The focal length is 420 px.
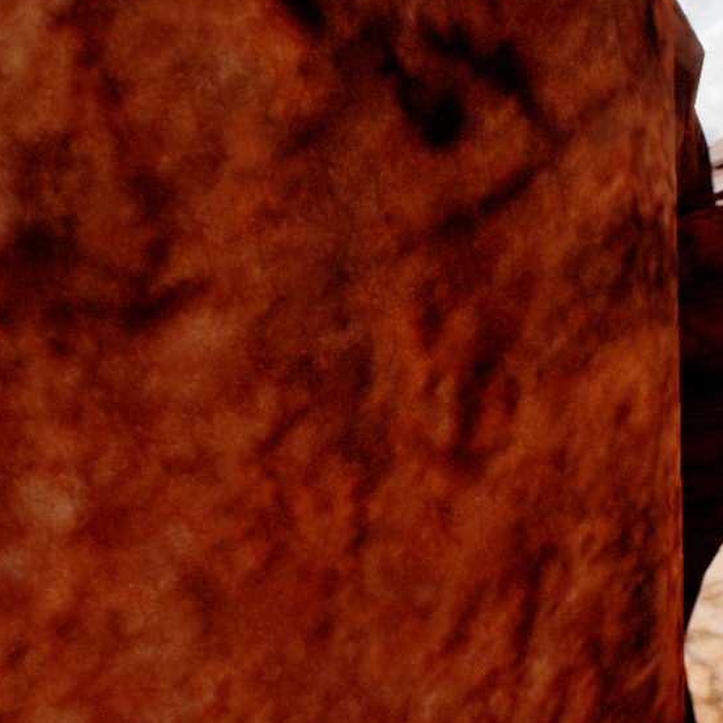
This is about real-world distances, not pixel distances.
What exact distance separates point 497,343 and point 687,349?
9.69 m

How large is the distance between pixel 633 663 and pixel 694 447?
5168 mm

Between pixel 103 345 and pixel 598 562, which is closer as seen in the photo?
pixel 103 345

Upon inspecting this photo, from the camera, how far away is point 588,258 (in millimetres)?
1900

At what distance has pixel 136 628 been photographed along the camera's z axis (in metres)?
1.43

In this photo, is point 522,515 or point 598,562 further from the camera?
point 598,562

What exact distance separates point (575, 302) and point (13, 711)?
2.71m

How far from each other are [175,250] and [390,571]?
148 centimetres

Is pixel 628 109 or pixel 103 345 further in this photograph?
pixel 628 109

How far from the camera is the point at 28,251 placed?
1.34m

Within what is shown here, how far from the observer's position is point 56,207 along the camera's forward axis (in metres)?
1.34

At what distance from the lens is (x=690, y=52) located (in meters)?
10.4

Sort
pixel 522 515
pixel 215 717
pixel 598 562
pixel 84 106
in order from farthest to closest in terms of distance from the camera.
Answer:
pixel 598 562 → pixel 522 515 → pixel 215 717 → pixel 84 106

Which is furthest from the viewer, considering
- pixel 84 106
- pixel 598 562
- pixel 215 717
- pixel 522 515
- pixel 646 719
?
pixel 646 719

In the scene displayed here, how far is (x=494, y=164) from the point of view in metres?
1.71

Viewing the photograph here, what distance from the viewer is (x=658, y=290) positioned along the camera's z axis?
224cm

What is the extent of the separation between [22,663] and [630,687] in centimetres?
292

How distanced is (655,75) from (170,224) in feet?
8.12

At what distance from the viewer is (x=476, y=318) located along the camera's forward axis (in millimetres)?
1741

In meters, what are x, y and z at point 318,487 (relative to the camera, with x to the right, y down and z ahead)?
(-0.17, 0.49, 1.58)

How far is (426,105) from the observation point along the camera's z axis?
159 cm

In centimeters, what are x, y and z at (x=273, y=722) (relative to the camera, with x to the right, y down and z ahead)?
(-35, 142, 156)

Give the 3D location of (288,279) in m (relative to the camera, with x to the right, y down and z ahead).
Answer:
(-0.26, -0.29, 1.48)
